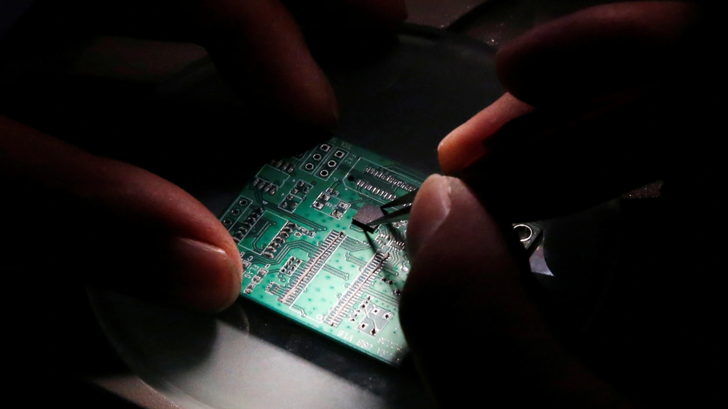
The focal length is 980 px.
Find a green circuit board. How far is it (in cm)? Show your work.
Location: (327, 244)
Edges: (290, 157), (395, 365)
Apparent span = √((395 − 290)² + (365 − 157)²) = 233 px
True span ≈ 4.9 cm
Depth = focal length × true span ÷ apparent span = 980 × 4.9 ÷ 233 = 20.6 cm
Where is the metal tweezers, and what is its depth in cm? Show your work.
Location: (396, 212)
Edges: (367, 225), (418, 190)
Apparent span = √((418 − 367)² + (225 − 190)²) = 62 px
True span ≈ 1.3 cm
Depth = focal length × true span ÷ apparent span = 980 × 1.3 ÷ 62 = 20.5 cm
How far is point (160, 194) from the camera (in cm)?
19.7
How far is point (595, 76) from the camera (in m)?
0.18
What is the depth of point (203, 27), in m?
0.23
